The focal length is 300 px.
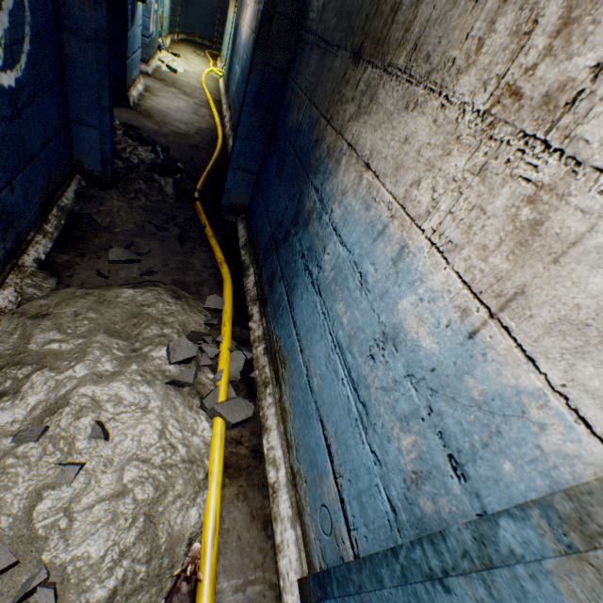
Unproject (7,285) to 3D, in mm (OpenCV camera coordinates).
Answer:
(-1857, -104, 1901)

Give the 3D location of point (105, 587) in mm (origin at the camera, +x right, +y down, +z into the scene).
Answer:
(-773, 1130, 1191)

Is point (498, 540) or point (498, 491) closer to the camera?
point (498, 540)

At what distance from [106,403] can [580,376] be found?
192 cm

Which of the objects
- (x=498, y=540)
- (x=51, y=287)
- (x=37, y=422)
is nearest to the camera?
(x=498, y=540)

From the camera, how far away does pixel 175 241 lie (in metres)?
3.00

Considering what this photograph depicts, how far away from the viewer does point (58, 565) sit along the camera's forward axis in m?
1.16

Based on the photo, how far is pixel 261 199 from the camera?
3.04m

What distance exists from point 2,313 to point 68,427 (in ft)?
2.97

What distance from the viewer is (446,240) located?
0.92 metres

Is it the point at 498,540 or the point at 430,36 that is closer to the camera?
the point at 498,540

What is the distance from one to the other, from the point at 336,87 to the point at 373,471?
77.8 inches

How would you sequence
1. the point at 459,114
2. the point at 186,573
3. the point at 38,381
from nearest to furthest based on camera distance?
the point at 459,114, the point at 186,573, the point at 38,381

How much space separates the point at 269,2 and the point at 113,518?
351cm

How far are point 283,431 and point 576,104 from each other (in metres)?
1.86

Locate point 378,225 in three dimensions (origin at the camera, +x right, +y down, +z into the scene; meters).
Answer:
(0.32, -0.31, 1.24)

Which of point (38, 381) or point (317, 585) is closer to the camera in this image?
point (317, 585)

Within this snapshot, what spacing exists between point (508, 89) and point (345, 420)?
1.23 meters

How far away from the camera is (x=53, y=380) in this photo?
163 cm

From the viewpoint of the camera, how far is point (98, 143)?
282cm

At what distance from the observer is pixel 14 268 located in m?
1.99

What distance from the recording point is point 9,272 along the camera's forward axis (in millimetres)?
1936

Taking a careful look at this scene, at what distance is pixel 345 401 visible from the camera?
1.31 m
